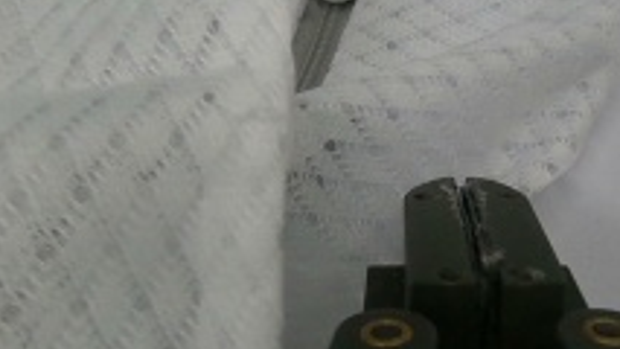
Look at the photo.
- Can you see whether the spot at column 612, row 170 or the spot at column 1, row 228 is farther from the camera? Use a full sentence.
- Looking at the spot at column 612, row 170 and the spot at column 1, row 228, the one further back is the spot at column 1, row 228.
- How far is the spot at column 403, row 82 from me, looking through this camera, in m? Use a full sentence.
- Relative to the camera, the spot at column 403, row 82 sits at a depth of 0.143 m.
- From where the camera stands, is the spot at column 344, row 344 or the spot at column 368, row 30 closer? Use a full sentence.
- Looking at the spot at column 344, row 344 and the spot at column 368, row 30, the camera sits closer to the spot at column 344, row 344.
